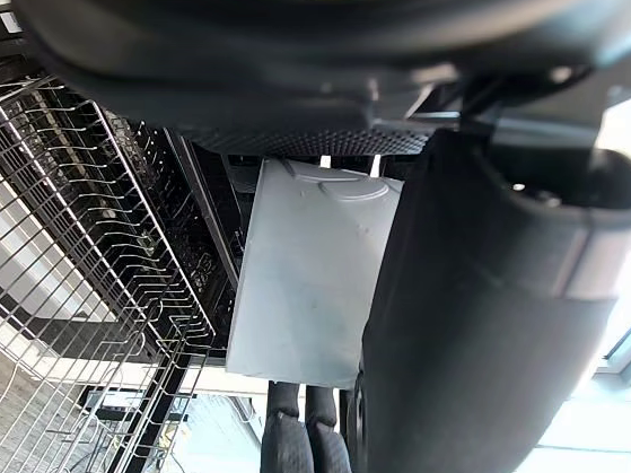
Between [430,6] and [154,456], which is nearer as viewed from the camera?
[430,6]

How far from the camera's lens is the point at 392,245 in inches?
2.49

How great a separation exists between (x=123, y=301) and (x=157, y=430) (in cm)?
21.5

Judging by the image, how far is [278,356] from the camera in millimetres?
86

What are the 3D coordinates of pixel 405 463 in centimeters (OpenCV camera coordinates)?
(1.7, 4.4, 6.3)

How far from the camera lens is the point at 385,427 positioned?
6.6cm

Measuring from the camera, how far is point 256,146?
80 mm

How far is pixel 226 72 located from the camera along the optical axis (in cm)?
4.6

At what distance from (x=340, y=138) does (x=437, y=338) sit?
0.045m

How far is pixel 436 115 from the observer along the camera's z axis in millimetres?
53

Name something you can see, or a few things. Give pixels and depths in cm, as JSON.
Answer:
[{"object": "cup", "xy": [312, 285], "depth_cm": 8.4}]

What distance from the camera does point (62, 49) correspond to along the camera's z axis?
0.152 ft

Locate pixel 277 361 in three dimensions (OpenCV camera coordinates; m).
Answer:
(-0.010, 0.033, 0.086)

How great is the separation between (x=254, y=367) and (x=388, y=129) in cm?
6.6

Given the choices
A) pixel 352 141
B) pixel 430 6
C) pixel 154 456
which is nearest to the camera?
pixel 430 6

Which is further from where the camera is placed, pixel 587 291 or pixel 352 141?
pixel 352 141

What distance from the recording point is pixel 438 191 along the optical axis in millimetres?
50

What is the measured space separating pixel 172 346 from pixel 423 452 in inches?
25.85
